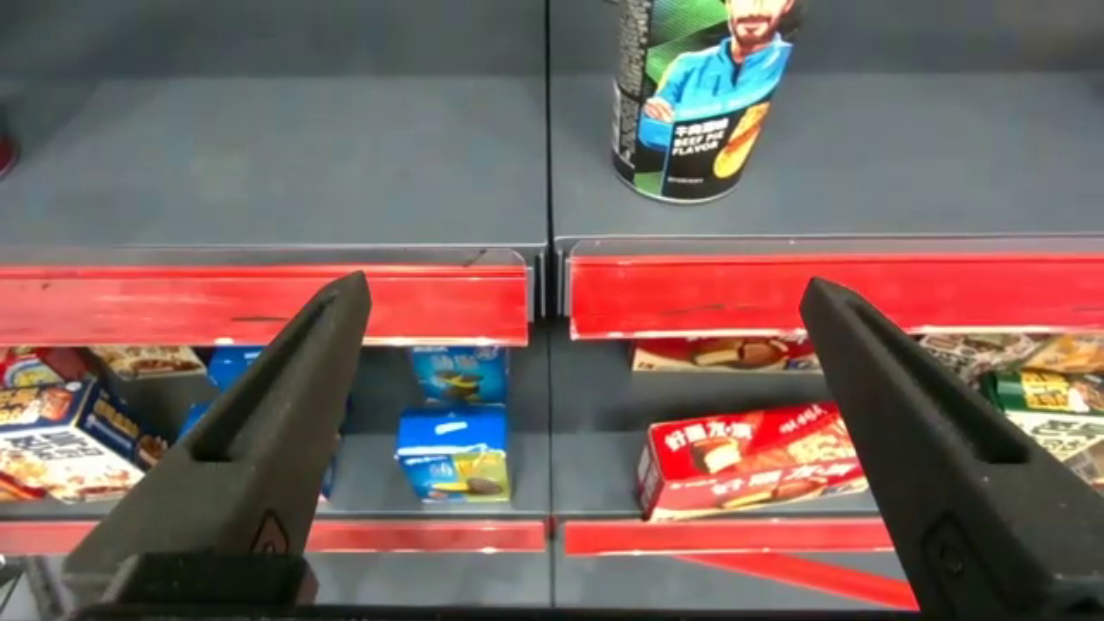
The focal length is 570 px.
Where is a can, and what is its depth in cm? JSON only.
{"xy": [708, 49], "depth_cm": 22.1}
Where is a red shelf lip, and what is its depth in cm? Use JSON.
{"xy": [194, 304], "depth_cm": 25.9}
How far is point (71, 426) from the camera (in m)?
0.476
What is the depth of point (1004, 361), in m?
0.529
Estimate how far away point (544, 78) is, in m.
0.339
